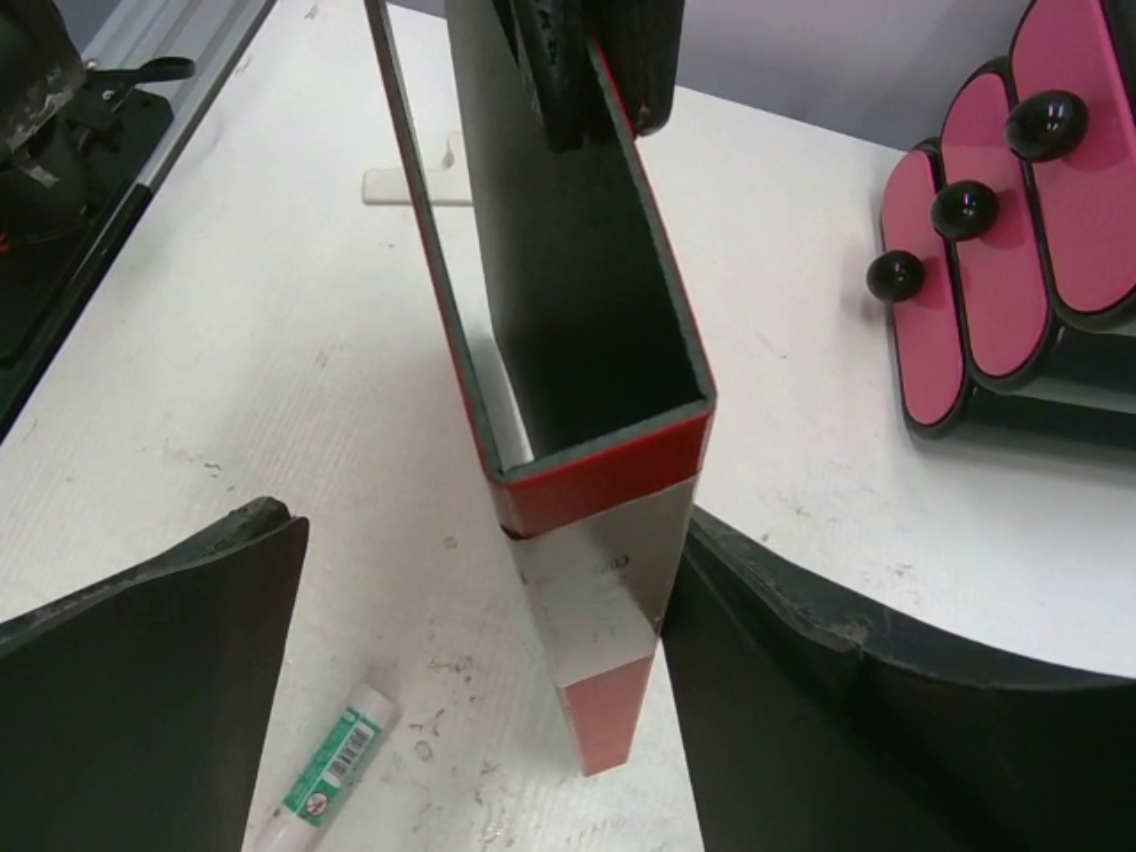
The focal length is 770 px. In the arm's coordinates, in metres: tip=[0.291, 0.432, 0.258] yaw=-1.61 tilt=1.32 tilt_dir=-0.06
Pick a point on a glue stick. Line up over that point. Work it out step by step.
Glue stick: pixel (348, 764)
Spot straight below the gripper: (428, 682)
Gap right in the image ≈ -0.035 m
Gap up in the image ≈ -0.037 m
Image right, in the arm's axes = (cos(yaw), sin(yaw)) = (cos(-1.61), sin(-1.61)) = (-0.039, -0.999)
Image up, in the arm's axes = (-sin(yaw), cos(yaw)) = (0.999, -0.039)
Move = gap right * image right + gap up * image up = -0.035 * (-0.039, -0.999) + (-0.037) * (0.999, -0.039) = (-0.036, 0.036) m
Target = tip + move = (0.291, 0.432) + (-0.036, 0.036) = (0.255, 0.468) m
Length of the move = sqrt((-0.036)^2 + 0.036^2) = 0.051 m
Lined up to begin with (within 0.02 m)? 0.051 >= 0.02, so no
